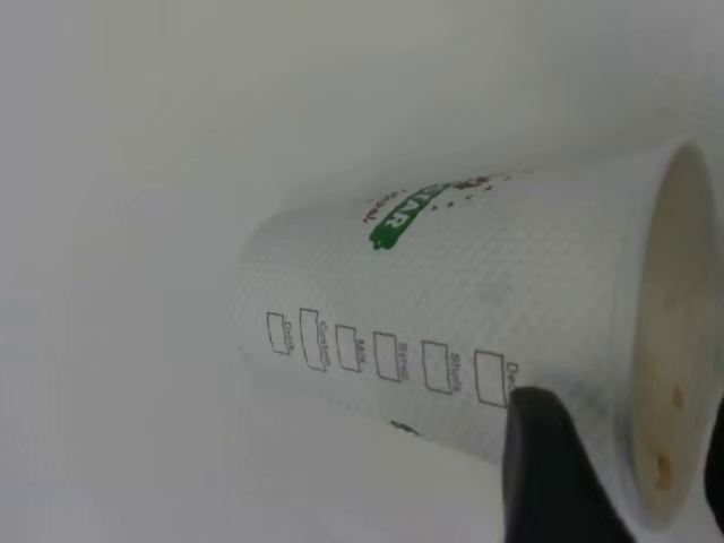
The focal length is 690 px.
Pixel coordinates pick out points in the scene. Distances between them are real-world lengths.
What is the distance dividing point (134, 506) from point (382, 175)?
184 mm

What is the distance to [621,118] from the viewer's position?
0.714ft

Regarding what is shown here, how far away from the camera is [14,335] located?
338 mm

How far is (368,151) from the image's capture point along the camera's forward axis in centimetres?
25.5

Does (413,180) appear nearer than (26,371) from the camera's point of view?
Yes

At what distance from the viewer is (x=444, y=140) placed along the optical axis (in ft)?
0.80

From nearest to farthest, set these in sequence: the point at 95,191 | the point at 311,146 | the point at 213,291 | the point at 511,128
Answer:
the point at 511,128 → the point at 311,146 → the point at 213,291 → the point at 95,191

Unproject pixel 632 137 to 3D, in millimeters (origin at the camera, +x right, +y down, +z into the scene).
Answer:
(81, -44, 216)

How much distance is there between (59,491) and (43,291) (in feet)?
0.31

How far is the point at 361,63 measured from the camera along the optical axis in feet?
0.84

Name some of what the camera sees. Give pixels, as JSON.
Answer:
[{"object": "cup", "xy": [474, 339]}]

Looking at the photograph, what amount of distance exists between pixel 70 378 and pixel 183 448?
70 millimetres

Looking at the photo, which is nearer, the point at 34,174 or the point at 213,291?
the point at 213,291

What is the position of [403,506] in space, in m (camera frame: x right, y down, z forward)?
(0.012, 0.082, 0.253)

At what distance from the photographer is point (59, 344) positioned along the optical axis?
1.066 feet

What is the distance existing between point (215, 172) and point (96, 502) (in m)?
0.16

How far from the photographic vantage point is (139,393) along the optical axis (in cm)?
30.5

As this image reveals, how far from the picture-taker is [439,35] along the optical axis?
24.2 centimetres
